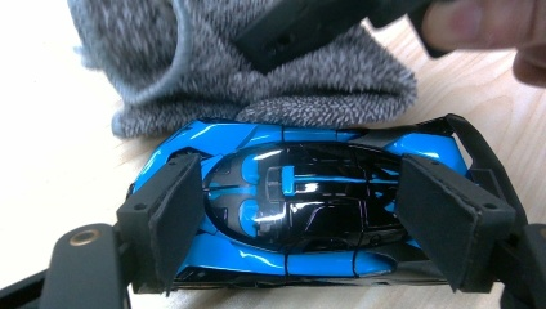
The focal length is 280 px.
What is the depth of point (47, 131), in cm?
13.9
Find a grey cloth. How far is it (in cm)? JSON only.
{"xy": [183, 77], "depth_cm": 11.8}
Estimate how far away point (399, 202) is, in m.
0.088
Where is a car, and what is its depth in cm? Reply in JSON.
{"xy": [300, 227], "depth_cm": 8.7}
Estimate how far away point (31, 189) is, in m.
0.124
